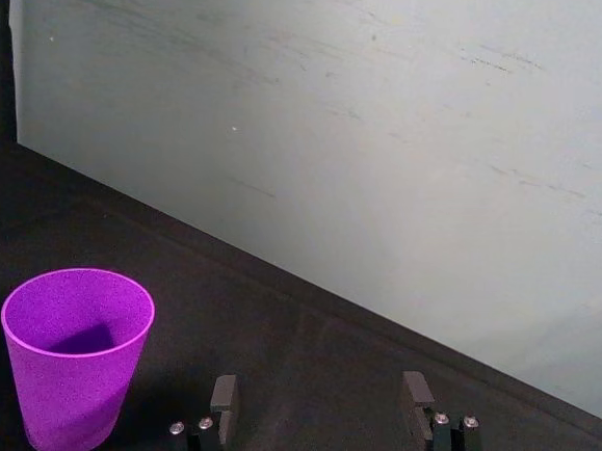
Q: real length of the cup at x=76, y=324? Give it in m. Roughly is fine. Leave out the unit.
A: 0.10
